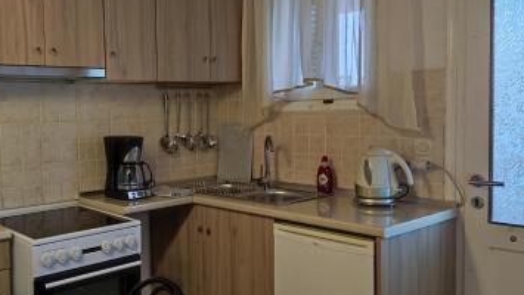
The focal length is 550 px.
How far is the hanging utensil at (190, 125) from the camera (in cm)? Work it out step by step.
Opposite edges: (190, 92), (189, 150)
Actual size ≈ 37.2 cm
Size in the image = √((190 - 189)² + (150 - 92)²) = 58 px
Distance from the camera = focal length × actual size / size in the image = 550 × 37.2 / 58 = 352.8 cm
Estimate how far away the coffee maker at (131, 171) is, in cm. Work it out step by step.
Opposite edges: (128, 135), (128, 200)
Actual size ≈ 34.6 cm
Size in the image = 200 - 135 = 65 px
Distance from the camera = focal length × actual size / size in the image = 550 × 34.6 / 65 = 292.8 cm
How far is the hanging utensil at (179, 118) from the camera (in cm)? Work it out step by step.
Opposite edges: (179, 92), (178, 144)
Actual size ≈ 32.7 cm
Size in the image = √((179 - 178)² + (144 - 92)²) = 52 px
Distance from the camera = focal length × actual size / size in the image = 550 × 32.7 / 52 = 345.9 cm
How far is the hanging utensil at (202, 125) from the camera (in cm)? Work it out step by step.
Opposite edges: (206, 94), (199, 148)
Actual size ≈ 35.3 cm
Size in the image = √((206 - 199)² + (148 - 94)²) = 54 px
Distance from the camera = focal length × actual size / size in the image = 550 × 35.3 / 54 = 359.5 cm
